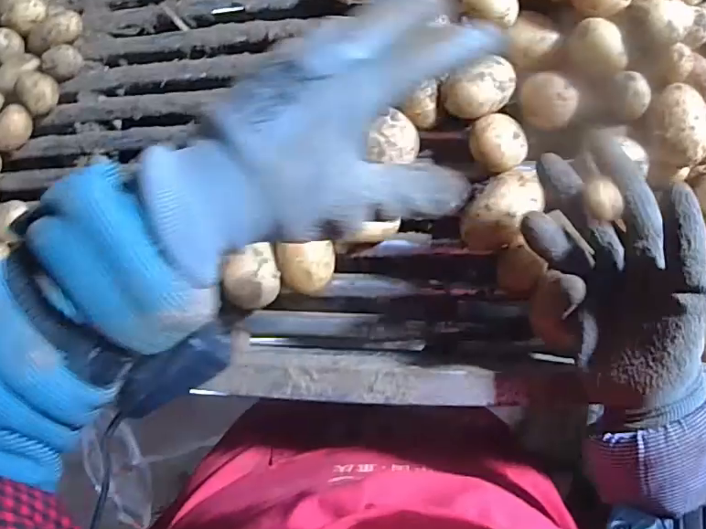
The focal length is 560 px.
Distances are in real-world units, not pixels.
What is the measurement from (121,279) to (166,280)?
20mm

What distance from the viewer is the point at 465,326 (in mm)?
424

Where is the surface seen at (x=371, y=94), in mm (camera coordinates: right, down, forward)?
(8, -73, 236)

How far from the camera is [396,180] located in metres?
0.260

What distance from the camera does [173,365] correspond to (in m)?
0.274

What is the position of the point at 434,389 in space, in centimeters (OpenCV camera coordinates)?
(5.5, 8.4, 37.1)

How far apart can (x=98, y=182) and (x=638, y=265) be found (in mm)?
305

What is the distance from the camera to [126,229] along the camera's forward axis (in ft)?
0.699

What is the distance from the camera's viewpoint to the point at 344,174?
0.245m

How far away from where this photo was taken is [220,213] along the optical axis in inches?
9.16

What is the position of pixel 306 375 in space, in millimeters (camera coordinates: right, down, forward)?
(-32, 76, 380)

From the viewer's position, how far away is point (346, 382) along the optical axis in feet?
1.239

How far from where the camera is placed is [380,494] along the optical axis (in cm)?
25.7

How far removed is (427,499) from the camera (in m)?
0.262
